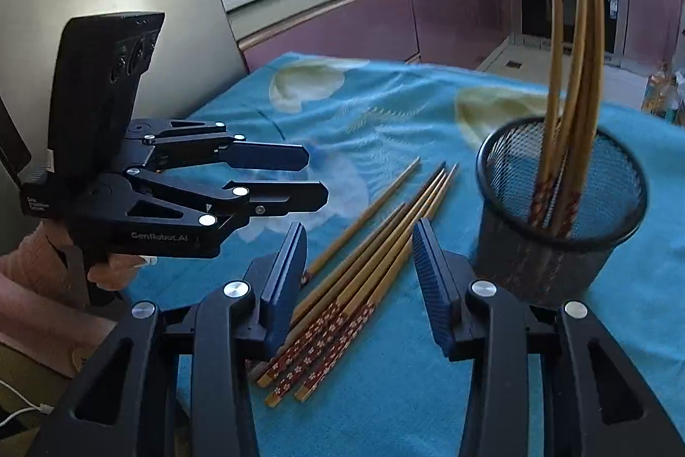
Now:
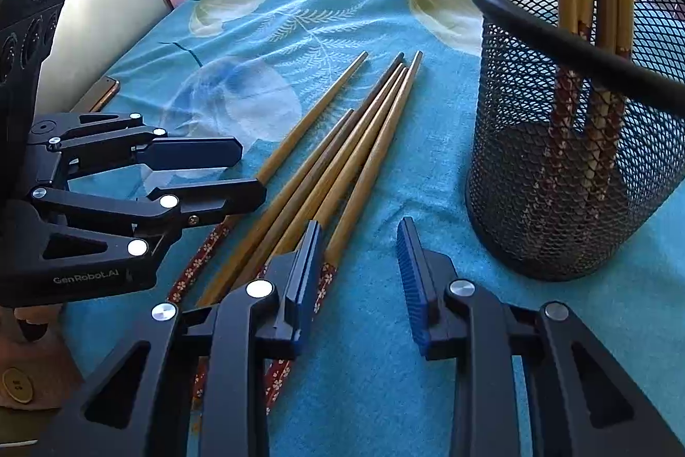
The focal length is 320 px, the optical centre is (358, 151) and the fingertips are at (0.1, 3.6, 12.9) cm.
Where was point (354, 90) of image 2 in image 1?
[408, 186]
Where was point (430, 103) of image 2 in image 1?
[458, 203]
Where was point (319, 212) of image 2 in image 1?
[371, 278]
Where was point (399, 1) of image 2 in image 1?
[448, 111]
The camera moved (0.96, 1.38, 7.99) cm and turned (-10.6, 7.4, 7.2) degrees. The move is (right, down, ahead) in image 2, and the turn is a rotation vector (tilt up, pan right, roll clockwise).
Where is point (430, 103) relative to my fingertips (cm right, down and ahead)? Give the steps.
Match in image 1: (458, 203)
Lens distortion: too large to triangulate
Depth ≈ 17.3 cm
Right of the camera ≈ 4.0 cm
Down from the camera ≈ -2.7 cm
Offset = (right, down, depth) − fingertips = (4.0, -2.7, 17.3) − (0.1, 3.6, 12.9) = (3.9, -6.3, 4.4) cm
Is that point where the fingertips would close? no
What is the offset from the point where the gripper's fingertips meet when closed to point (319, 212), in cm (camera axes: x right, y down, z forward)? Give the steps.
Match in image 1: (371, 278)
Lens distortion: too large to triangulate
Depth ≈ 13.8 cm
Right of the camera = (x − centre x) × depth / focal length = (319 − 358) × 13.8 / 320 = -1.7 cm
Down from the camera = (y − centre y) × depth / focal length = (212 − 151) × 13.8 / 320 = 2.6 cm
Offset = (right, down, depth) − fingertips = (-1.7, 2.6, 13.8) − (0.1, 3.6, 12.9) = (-1.8, -1.0, 0.9) cm
Is that point where the fingertips would close? maybe
